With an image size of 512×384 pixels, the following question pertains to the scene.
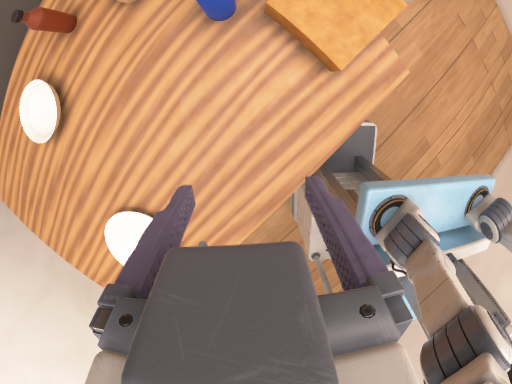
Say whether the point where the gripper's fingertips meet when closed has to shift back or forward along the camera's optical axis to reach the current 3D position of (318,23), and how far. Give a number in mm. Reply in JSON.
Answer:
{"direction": "forward", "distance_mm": 188}

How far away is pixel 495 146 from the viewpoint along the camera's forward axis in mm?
1572

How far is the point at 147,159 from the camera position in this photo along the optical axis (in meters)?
0.543

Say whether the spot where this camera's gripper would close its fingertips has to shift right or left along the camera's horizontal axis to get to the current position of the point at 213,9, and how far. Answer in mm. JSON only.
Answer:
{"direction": "left", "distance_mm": 71}

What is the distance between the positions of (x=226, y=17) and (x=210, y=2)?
116 millimetres

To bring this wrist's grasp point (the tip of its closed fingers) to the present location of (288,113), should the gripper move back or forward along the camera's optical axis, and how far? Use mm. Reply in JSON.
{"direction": "forward", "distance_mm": 337}

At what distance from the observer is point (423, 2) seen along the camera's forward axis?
1057 millimetres

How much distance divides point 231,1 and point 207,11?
1.95 inches

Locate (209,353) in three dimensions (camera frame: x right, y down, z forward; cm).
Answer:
(-0.7, 2.3, 2.7)

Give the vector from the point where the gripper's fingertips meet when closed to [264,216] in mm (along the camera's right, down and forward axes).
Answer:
(28, 66, 455)

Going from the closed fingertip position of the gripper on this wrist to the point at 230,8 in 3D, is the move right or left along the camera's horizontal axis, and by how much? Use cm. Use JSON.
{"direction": "left", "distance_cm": 4.4}

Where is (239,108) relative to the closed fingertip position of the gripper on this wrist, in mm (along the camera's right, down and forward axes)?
(-32, -184, 330)

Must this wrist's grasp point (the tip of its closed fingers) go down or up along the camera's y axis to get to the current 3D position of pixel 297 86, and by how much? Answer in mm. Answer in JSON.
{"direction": "up", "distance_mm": 232}

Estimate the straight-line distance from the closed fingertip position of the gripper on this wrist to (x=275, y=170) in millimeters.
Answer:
404

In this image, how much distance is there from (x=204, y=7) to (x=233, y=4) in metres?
0.068

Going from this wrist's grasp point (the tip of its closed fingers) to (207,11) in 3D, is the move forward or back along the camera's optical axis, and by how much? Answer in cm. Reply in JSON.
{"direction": "forward", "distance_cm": 17.5}

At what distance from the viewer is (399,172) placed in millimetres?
1702

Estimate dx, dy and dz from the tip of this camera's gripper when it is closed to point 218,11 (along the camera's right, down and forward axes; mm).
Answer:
(-64, -333, 173)

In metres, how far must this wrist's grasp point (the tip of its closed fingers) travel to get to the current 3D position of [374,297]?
0.123

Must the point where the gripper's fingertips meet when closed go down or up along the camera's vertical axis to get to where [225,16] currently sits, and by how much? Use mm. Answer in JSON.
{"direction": "up", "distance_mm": 356}
